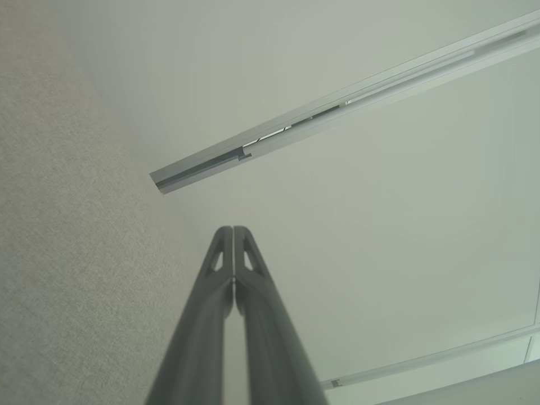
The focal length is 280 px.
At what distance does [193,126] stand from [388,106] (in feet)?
1.307

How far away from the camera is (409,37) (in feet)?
1.708

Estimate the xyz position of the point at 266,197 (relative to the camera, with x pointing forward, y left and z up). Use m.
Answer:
(0.659, 0.010, 0.010)

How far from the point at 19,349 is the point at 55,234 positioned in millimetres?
75

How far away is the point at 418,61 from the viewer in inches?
21.35

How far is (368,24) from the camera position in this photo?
0.499 meters

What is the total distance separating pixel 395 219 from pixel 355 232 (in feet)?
0.316

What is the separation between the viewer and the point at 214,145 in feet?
1.952

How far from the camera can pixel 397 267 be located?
0.782 meters

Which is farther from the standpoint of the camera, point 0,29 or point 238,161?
point 238,161

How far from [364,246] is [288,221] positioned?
20.6cm

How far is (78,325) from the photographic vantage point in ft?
0.565

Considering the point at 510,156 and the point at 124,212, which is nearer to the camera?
the point at 124,212

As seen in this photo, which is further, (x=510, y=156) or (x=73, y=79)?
(x=510, y=156)

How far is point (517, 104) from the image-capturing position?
600mm

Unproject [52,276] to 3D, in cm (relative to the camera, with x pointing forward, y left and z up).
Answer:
(16.6, 14.2, -4.9)

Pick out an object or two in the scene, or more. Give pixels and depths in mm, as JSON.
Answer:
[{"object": "rail", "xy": [355, 95], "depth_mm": 565}]

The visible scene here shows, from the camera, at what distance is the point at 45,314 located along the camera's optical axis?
15.4cm
